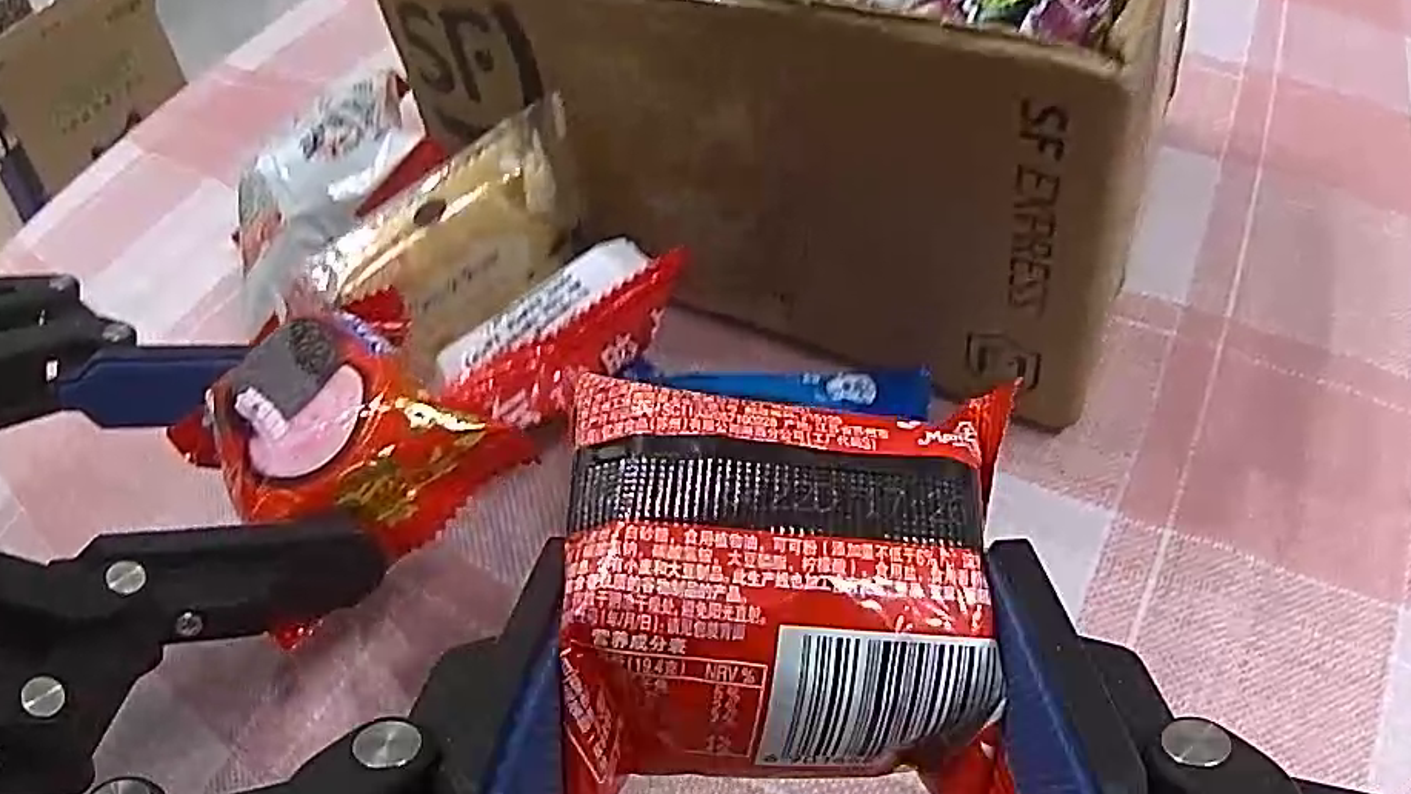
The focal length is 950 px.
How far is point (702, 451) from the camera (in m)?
0.117
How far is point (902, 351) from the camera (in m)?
0.268
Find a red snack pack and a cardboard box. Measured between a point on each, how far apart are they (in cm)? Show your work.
Red snack pack: pixel (773, 577), depth ≈ 10.5 cm
Cardboard box: pixel (883, 190), depth ≈ 22.8 cm
Offset in the image plane ≈ 6.8 cm
Depth offset = 22.8 - 10.5 = 12.3 cm
Straight-line distance = √(offset in the image plane² + depth offset²) = √(6.8² + 12.3²) = 14.1 cm
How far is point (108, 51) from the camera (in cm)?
135.8
